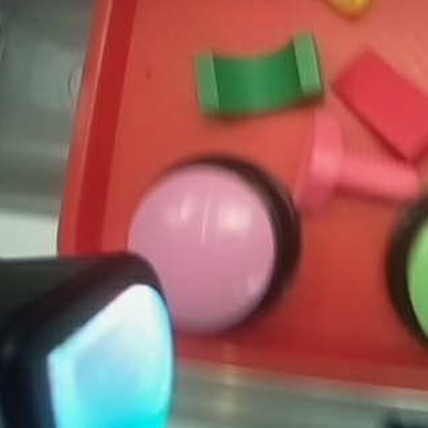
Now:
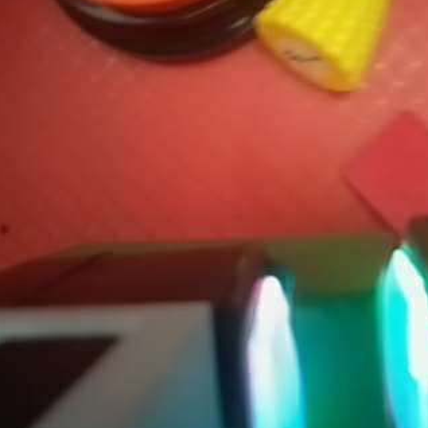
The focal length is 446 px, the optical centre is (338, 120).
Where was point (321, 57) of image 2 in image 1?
out of view
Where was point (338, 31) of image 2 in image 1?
out of view
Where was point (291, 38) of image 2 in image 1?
out of view
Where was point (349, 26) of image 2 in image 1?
out of view
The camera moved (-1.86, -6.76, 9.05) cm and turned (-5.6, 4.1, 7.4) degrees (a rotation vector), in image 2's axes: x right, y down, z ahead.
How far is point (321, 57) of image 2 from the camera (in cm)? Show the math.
Match in image 1: out of view, so can't triangulate
Depth by eye ≈ 11.8 cm
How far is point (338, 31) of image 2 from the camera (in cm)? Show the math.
Match in image 1: out of view, so can't triangulate
Depth by eye ≈ 11.4 cm
